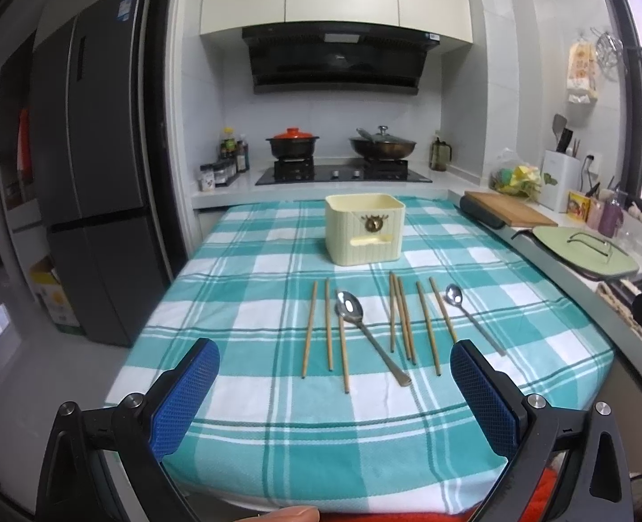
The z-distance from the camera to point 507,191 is ninety-five centimetres.
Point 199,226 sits one hundred four centimetres from the camera.
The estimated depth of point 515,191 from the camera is ninety-two centimetres.
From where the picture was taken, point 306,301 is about forty-eight centimetres away.
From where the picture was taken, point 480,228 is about seventy-nine centimetres away.
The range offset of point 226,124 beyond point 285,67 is twenty-five centimetres.
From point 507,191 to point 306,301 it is one hundred centimetres.
